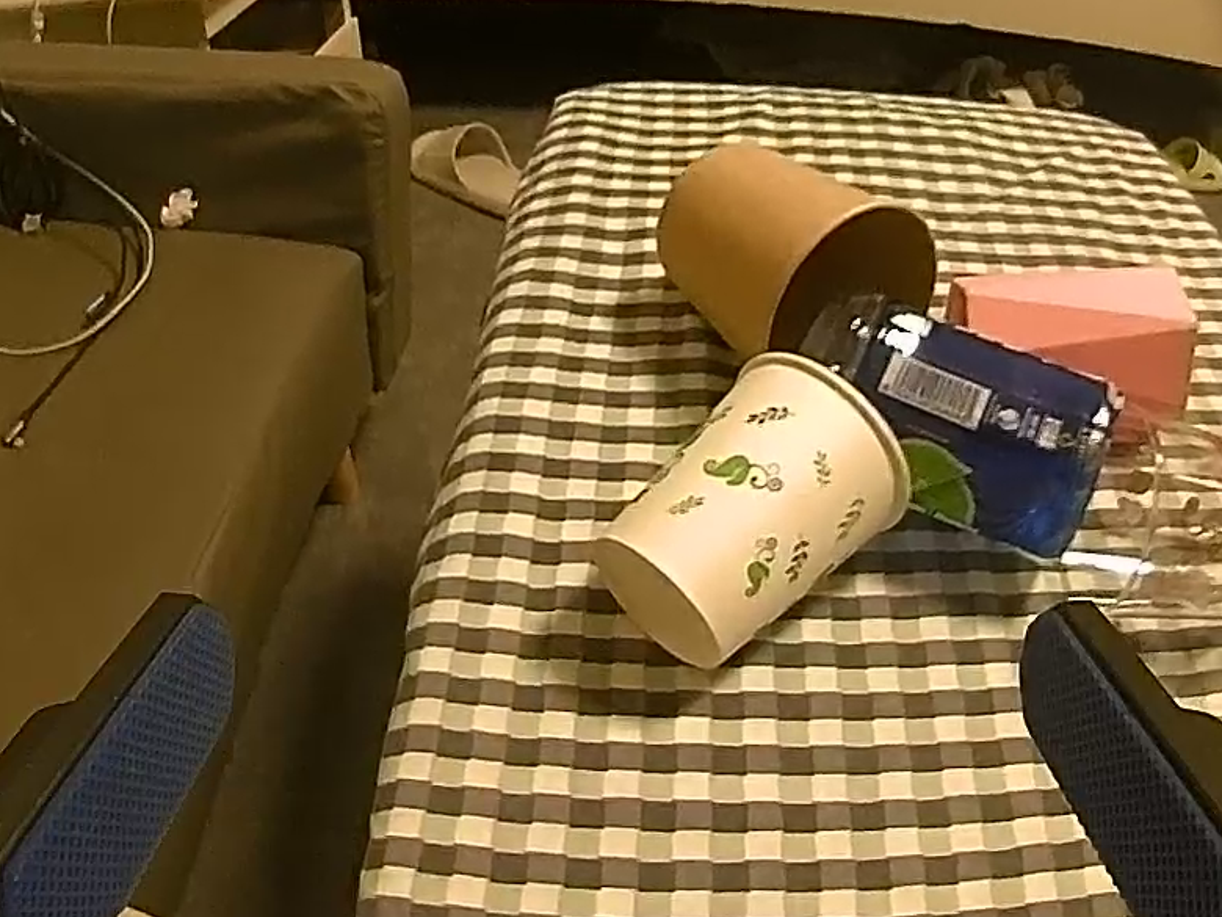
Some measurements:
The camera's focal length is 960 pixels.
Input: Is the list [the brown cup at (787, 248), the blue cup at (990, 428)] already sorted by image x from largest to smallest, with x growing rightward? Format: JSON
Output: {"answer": "no"}
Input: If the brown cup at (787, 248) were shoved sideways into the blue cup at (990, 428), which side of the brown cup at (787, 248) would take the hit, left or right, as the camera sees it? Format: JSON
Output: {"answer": "right"}
